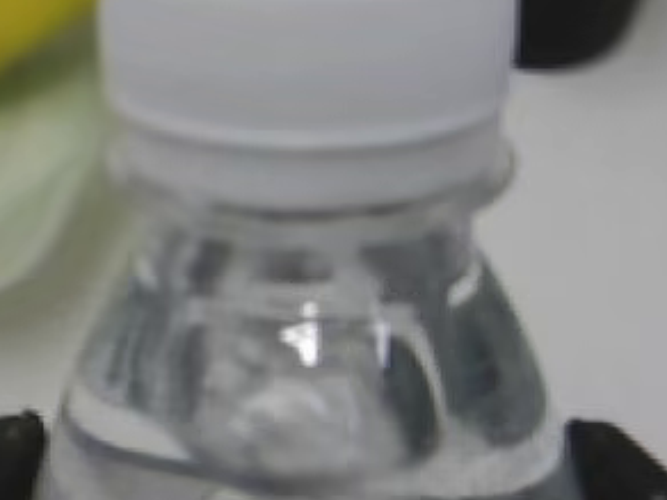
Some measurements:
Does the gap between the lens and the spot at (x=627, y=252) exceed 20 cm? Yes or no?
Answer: yes
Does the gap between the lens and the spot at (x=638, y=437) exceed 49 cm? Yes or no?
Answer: no
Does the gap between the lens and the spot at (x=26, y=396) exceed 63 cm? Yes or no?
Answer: no
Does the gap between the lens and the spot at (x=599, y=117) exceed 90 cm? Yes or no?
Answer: no
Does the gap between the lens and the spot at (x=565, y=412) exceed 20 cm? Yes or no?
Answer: yes
